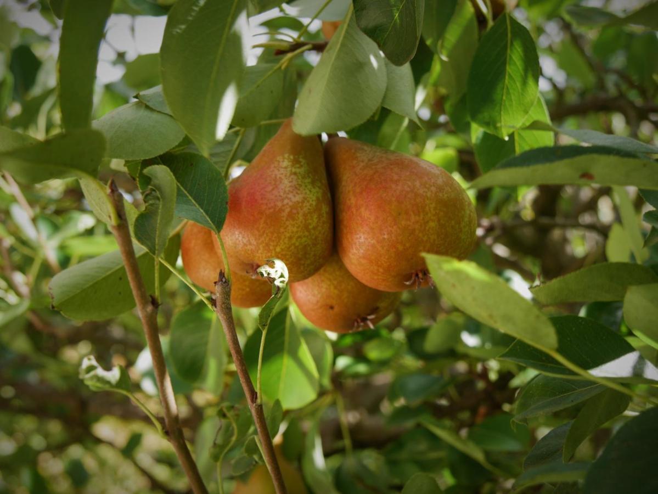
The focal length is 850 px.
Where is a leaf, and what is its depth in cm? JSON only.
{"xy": [490, 300], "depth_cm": 34.9}
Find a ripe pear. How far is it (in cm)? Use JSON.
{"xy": [281, 208], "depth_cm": 44.8}
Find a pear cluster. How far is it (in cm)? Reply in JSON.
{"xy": [333, 227], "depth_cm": 47.5}
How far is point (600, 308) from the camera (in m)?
0.566
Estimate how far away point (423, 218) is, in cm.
43.3
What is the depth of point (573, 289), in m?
0.426
